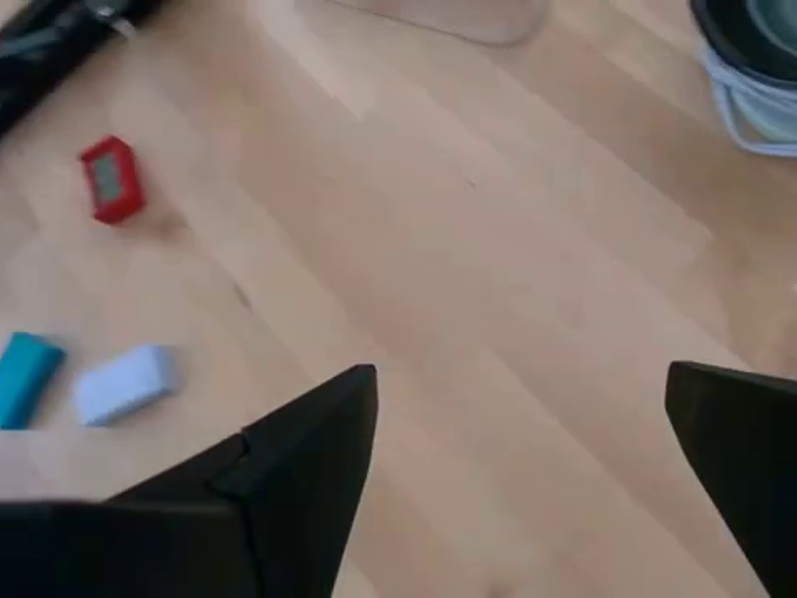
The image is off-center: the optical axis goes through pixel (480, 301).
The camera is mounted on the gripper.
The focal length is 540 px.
Starting at the gripper's fingertips, how far do you go along each camera axis (x right, y down, z forward) to get to the red-framed tag? Answer in metres as x, y, z.

(-0.292, -0.111, 0.298)

